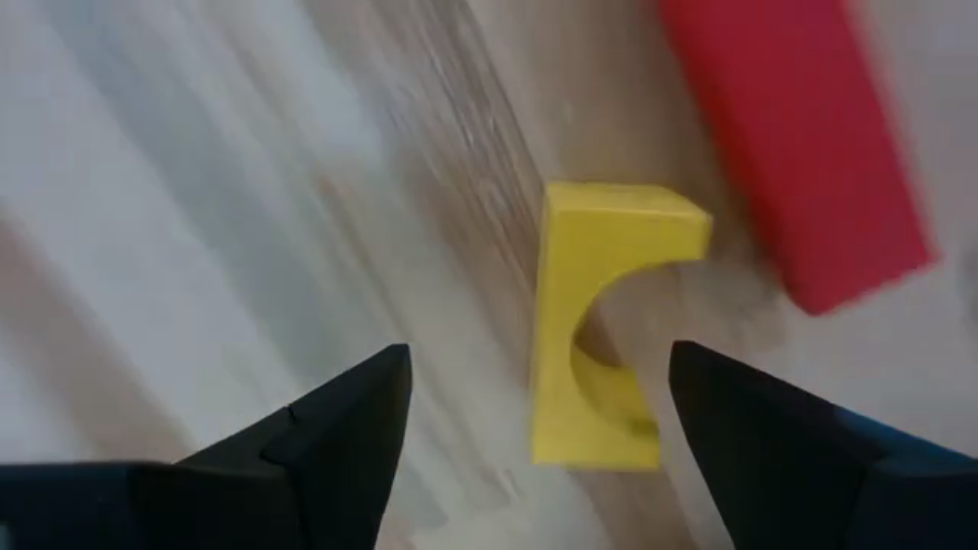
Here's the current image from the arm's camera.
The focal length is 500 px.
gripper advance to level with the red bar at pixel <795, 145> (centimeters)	0.7
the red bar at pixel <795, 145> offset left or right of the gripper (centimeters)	right: 5.2
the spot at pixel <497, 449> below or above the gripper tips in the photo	below
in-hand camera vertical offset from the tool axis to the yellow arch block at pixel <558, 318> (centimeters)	up: 1.5
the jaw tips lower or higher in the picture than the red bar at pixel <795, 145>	lower
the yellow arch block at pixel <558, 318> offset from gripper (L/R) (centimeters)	right: 0.3
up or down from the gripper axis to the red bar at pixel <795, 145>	up
